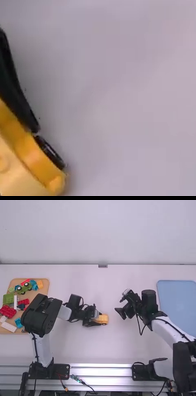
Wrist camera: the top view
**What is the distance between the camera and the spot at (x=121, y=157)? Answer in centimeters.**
22.9 cm

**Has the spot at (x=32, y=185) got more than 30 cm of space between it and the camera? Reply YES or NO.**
NO

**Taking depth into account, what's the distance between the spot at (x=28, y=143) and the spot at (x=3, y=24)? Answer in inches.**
5.0 in

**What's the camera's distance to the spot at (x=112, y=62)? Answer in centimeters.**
26.2 cm

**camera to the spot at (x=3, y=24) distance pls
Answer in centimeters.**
30.0 cm

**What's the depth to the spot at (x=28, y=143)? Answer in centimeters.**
21.4 cm

